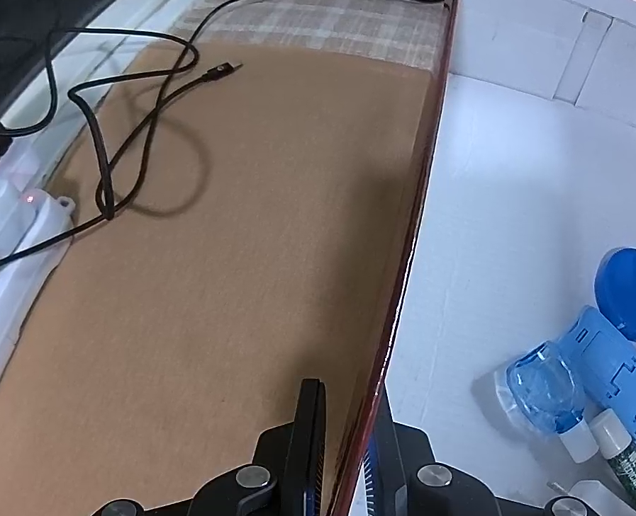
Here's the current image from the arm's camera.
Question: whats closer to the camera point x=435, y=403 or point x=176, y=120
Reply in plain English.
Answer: The closer one is point x=435, y=403.

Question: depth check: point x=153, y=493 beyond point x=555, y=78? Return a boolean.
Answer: False

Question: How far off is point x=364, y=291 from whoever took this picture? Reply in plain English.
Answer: Around 7.8 inches.

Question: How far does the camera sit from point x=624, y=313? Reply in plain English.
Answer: About 6.7 inches from the camera.

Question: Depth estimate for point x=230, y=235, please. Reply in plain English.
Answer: I'd estimate 8.6 inches.

